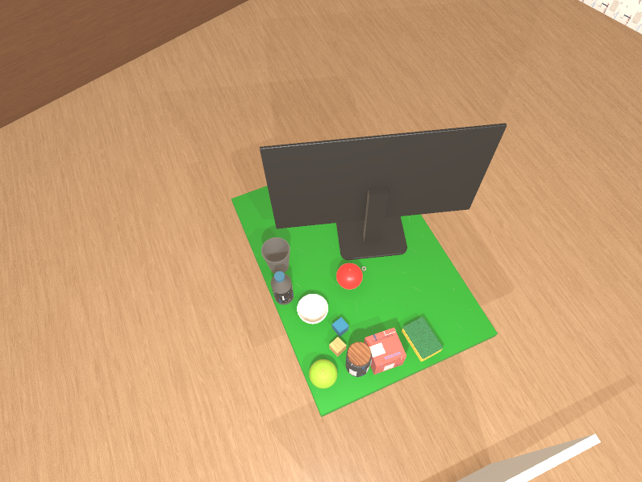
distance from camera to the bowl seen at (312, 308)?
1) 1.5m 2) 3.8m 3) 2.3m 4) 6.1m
1
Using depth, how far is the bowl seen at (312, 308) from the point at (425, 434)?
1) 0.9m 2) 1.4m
1
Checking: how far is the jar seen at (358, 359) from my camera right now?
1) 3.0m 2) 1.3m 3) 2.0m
2
